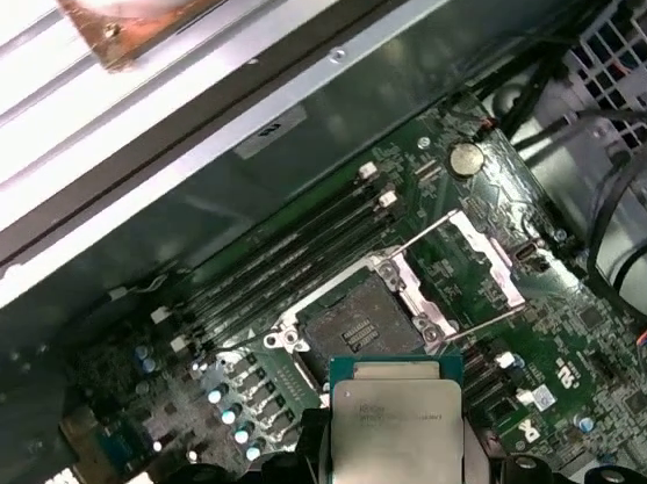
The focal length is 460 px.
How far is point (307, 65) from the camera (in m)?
0.135
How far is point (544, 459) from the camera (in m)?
0.277
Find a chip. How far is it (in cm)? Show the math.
Position in the image: (365, 324)
Edge pixels: (309, 368), (400, 308)
Size in the image = √((400 − 309)² + (368 − 308)²) = 109 px
Actual size ≈ 6.6 cm
Distance = focal length × actual size / size in the image = 460 × 6.6 / 109 = 27.9 cm
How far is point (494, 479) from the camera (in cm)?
11.1
